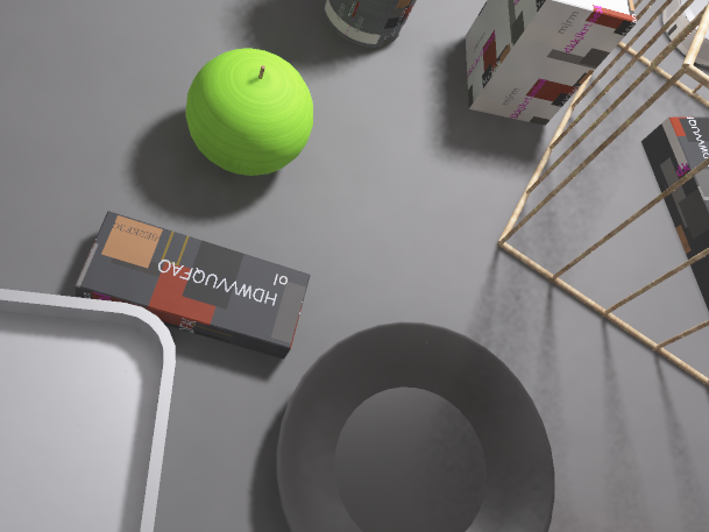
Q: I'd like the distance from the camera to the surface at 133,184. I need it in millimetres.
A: The scene depth at the surface at 133,184 is 476 millimeters.
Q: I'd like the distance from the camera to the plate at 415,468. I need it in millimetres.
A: The scene depth at the plate at 415,468 is 448 millimeters.
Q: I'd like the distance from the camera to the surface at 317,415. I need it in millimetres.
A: The scene depth at the surface at 317,415 is 435 millimeters.
